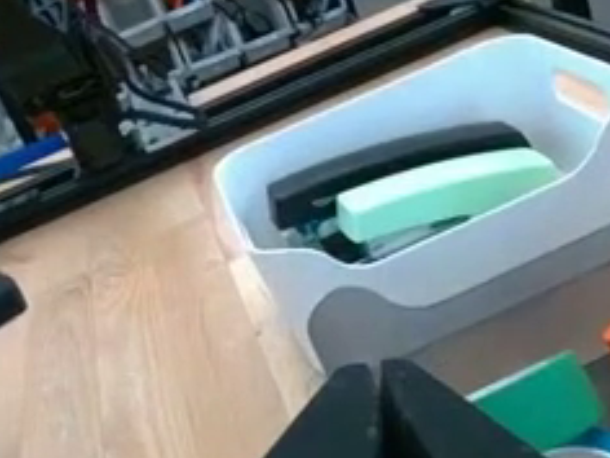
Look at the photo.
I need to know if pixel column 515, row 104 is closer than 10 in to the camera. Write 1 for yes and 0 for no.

0

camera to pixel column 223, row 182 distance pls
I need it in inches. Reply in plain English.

The camera sees pixel column 223, row 182 at a depth of 18.4 in.

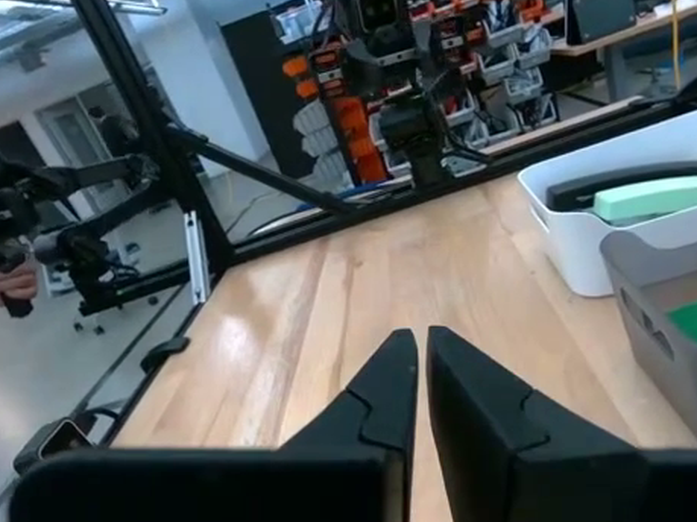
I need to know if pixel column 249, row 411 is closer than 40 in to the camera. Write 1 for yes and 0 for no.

1

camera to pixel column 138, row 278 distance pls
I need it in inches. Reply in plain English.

The camera sees pixel column 138, row 278 at a depth of 34.6 in.

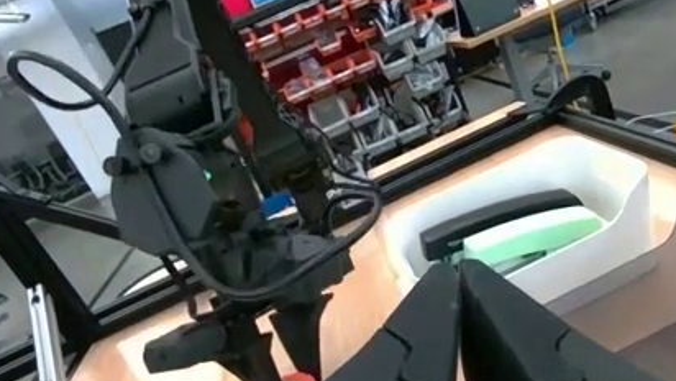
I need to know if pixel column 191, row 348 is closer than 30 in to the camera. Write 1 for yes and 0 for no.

1

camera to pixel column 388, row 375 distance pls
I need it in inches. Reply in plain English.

The camera sees pixel column 388, row 375 at a depth of 2.4 in.

